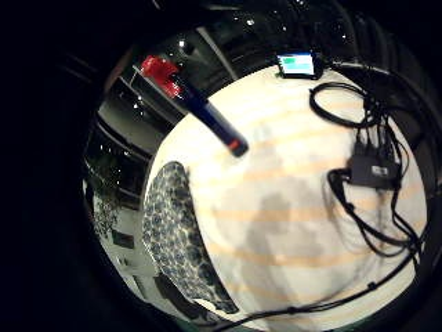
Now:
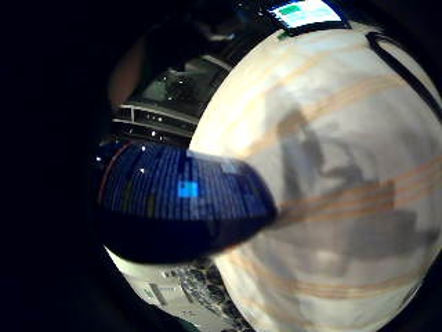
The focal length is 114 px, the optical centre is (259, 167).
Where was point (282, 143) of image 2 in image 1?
[256, 124]
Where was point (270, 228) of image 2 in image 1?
[243, 155]
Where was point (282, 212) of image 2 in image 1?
[250, 147]
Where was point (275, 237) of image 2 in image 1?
[245, 158]
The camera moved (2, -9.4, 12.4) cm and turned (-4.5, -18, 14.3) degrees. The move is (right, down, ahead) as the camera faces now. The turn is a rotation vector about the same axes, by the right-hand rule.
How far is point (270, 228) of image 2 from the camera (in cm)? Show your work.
Match in image 1: (243, 155)
Lens distortion: too large to triangulate
Depth ≈ 9.0 cm
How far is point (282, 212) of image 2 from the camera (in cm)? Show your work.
Match in image 1: (250, 147)
Lens distortion: small
Corrected for the turn = (250, 147) rotated by (4.5, 18, -14.3) degrees = (280, 136)
Disparity in y = 136 - 212 = -76 px
Pixels from centre = 136 - 167 = -31 px
Depth = (focal length × move down - pixels from centre × move ahead) / disparity = (114 × (-9.4) - (-31) × 12.4) / (-76) = (-1071.6 - (-384.4)) / (-76) = -687.2 / (-76) = 9.0 cm
